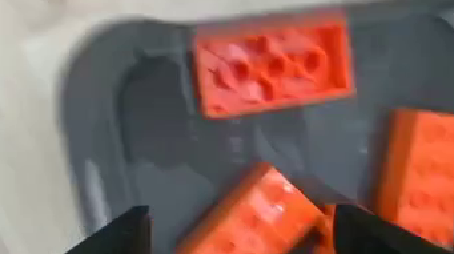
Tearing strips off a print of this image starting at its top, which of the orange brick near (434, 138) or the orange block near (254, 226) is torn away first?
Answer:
the orange brick
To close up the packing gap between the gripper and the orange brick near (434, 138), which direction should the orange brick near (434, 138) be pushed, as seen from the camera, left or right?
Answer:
left
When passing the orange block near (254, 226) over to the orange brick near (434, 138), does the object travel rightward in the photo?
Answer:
yes
